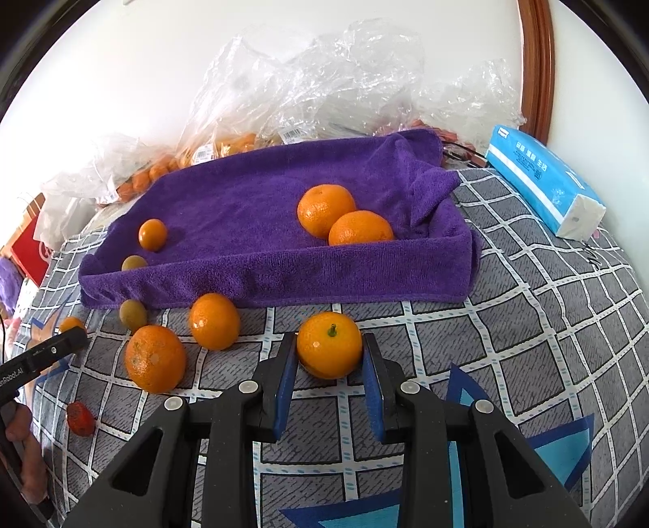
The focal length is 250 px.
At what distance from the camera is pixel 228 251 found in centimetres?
19.3

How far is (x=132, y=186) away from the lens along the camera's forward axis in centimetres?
33.8

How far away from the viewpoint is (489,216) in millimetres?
197

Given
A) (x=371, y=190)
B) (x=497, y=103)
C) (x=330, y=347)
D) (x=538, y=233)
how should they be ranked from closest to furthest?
1. (x=330, y=347)
2. (x=538, y=233)
3. (x=371, y=190)
4. (x=497, y=103)

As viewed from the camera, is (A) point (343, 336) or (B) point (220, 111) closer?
(A) point (343, 336)

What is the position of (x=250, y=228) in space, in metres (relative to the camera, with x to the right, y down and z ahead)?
(-0.070, -0.042, 0.211)

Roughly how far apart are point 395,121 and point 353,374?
1.031 ft

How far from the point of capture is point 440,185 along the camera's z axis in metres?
0.161

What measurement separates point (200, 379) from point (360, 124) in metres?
0.335

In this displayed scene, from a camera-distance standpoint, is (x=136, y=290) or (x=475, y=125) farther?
(x=475, y=125)

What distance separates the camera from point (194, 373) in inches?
4.92

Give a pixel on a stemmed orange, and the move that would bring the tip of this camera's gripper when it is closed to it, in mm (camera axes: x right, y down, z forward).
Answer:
[329, 345], offset (-1, -8, -27)

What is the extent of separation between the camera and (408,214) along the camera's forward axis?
194 mm

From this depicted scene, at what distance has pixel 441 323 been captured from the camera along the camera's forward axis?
0.134m

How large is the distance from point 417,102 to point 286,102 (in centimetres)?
20.5

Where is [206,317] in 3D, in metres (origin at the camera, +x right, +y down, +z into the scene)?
(-0.068, 0.022, 0.125)

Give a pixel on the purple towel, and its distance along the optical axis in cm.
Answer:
[252, 211], 22.9 cm

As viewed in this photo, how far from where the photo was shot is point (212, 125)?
32.5cm

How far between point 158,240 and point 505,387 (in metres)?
0.291
